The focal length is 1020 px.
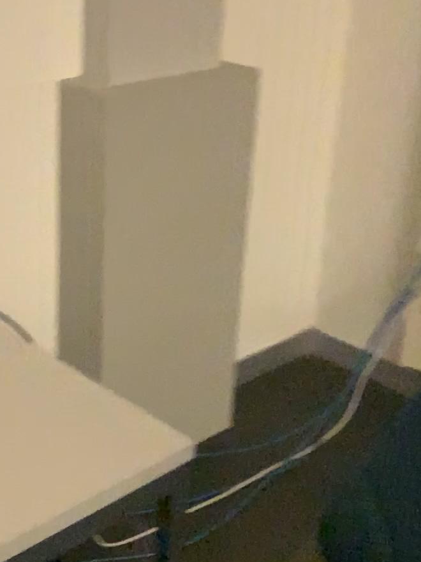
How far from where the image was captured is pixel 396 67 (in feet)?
8.90

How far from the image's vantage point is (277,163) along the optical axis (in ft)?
9.37

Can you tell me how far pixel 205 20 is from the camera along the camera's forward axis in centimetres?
236

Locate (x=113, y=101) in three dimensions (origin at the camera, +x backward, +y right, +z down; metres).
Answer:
(-2.08, -0.20, -0.37)

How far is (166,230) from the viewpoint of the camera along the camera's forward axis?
7.64 ft

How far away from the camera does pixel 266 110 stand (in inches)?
109

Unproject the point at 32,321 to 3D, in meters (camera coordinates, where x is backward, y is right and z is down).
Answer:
(-2.31, -0.41, 0.09)

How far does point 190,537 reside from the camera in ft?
7.57

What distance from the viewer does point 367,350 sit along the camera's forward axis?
2.81m

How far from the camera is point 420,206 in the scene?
268cm

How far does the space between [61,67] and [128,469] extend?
1115 millimetres

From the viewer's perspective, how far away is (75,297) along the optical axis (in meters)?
2.21

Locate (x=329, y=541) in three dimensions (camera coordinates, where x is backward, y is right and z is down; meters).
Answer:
(-1.14, 0.13, 0.29)
